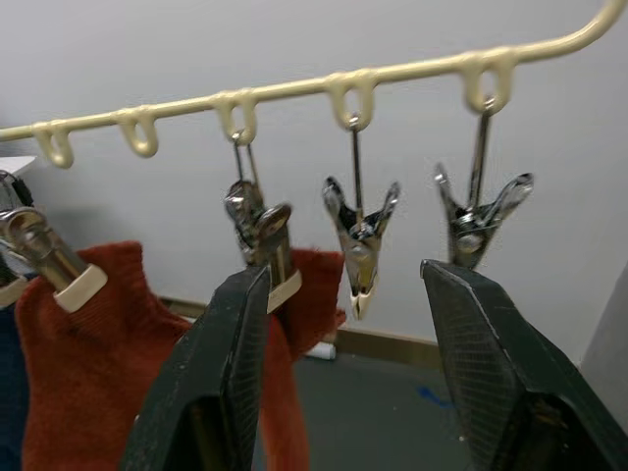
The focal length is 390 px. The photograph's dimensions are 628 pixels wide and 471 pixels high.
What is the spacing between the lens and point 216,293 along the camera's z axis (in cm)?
8.5

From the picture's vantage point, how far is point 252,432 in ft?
0.244

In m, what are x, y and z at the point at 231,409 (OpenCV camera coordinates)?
(-0.014, 0.029, 0.063)

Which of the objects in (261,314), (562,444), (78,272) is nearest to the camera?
(562,444)

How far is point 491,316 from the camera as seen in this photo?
0.073 metres

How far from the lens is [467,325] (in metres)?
0.079

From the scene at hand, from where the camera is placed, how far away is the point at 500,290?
0.081m

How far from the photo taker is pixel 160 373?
2.63 inches

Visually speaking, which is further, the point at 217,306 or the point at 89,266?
the point at 89,266

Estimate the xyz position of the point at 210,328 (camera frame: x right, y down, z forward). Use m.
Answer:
(-0.020, 0.018, 0.072)

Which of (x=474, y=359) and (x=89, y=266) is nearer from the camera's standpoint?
(x=474, y=359)

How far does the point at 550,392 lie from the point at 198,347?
0.193ft

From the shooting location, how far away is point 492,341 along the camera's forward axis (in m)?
0.069

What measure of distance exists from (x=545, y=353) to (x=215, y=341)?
5.8 cm

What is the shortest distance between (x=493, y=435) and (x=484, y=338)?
0.017m

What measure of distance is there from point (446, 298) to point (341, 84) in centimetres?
12.4

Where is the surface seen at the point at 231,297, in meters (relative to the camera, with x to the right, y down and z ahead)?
(-0.017, 0.013, 0.080)

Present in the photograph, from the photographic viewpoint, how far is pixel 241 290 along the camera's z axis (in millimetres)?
81

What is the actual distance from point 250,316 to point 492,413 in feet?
0.158

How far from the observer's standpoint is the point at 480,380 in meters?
0.072

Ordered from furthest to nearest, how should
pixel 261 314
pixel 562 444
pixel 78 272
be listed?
pixel 78 272 → pixel 261 314 → pixel 562 444

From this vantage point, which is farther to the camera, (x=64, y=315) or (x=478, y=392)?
(x=64, y=315)

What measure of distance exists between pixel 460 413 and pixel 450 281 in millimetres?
29
